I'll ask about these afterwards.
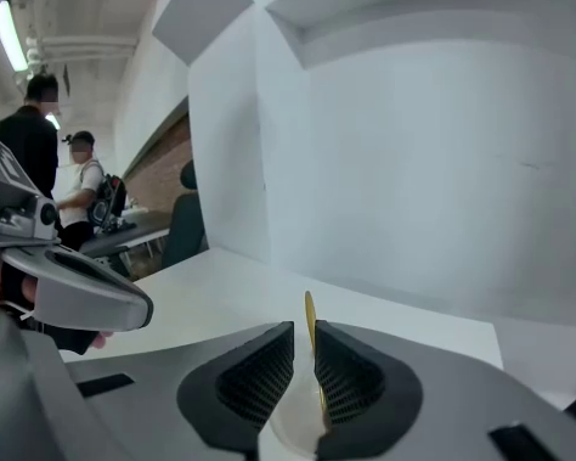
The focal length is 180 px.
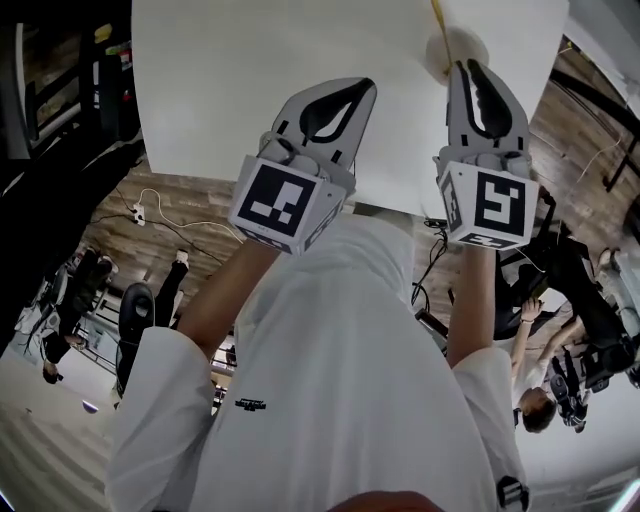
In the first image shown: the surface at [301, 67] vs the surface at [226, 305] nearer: surface at [226, 305]
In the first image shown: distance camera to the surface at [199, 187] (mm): 648
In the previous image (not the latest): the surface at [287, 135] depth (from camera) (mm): 439
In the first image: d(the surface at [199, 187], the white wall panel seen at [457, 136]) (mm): 785
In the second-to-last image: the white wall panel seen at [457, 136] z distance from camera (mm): 275
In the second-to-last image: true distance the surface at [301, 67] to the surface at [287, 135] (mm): 231
